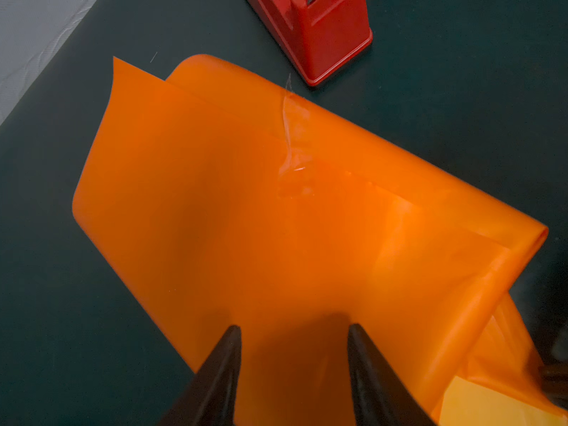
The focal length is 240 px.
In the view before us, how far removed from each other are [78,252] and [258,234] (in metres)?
0.25

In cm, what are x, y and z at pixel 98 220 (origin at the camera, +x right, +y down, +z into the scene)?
(-11.7, 0.4, 15.6)

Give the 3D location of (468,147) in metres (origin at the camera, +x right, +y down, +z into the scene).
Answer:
(0.126, -0.042, 0.155)

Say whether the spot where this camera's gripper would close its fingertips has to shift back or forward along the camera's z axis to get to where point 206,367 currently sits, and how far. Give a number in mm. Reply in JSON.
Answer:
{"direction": "back", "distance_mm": 18}

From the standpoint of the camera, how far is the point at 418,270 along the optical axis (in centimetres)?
9.0

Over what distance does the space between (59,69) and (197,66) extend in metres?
0.30

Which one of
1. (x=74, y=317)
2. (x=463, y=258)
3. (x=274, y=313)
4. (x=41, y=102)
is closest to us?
(x=463, y=258)

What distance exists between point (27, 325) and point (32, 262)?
0.201 ft

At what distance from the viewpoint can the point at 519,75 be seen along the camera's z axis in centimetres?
15.1

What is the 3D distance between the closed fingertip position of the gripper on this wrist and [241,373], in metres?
0.03

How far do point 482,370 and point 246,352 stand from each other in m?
0.13

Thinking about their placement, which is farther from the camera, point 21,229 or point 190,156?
point 21,229

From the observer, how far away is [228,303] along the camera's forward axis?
0.11 m

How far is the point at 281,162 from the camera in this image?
11.2 centimetres

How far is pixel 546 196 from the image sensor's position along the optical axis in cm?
13.9

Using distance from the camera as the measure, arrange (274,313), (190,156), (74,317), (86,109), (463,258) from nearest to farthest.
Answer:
(463,258) < (274,313) < (190,156) < (74,317) < (86,109)

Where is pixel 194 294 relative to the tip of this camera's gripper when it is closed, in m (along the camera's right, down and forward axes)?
(-0.047, -0.012, 0.024)

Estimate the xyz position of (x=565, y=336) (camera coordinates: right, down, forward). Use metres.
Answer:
(0.159, 0.065, 0.129)

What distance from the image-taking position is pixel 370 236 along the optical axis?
9.6cm

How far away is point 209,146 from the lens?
0.426ft

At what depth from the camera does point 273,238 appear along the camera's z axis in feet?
0.36

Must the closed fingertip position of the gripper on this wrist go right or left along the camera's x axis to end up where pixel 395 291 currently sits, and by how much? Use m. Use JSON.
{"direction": "right", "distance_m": 0.040}

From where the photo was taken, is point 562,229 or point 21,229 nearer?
point 562,229

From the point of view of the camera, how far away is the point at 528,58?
15.0 cm

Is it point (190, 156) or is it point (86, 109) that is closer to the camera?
point (190, 156)

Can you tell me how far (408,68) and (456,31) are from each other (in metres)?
0.04
